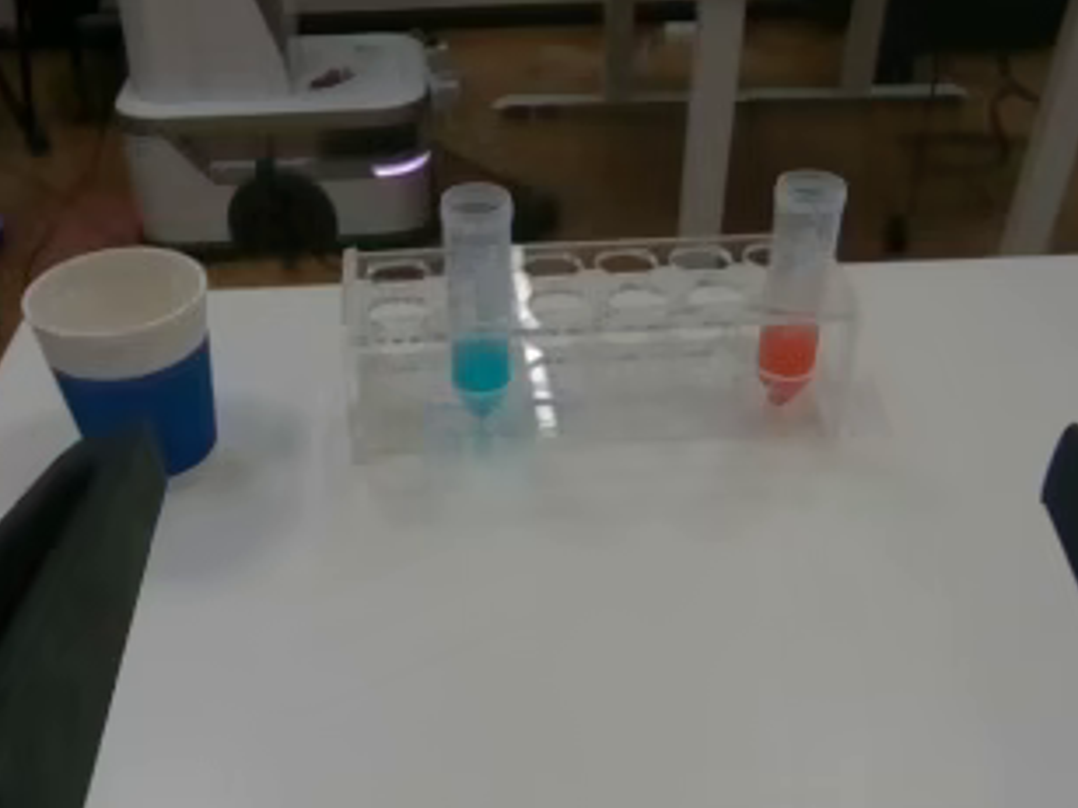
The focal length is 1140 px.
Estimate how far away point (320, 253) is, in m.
2.18
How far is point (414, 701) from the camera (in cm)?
42.5
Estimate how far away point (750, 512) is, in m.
0.51
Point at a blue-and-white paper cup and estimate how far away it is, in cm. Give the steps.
Location: (110, 302)
Edges: (55, 367), (208, 355)
Span in the image = √((208 − 55)² + (367 − 355)²) = 153 px
Actual span ≈ 6.3 cm
Distance from the camera = focal length × actual span / span in the image = 1140 × 6.3 / 153 = 46.9 cm
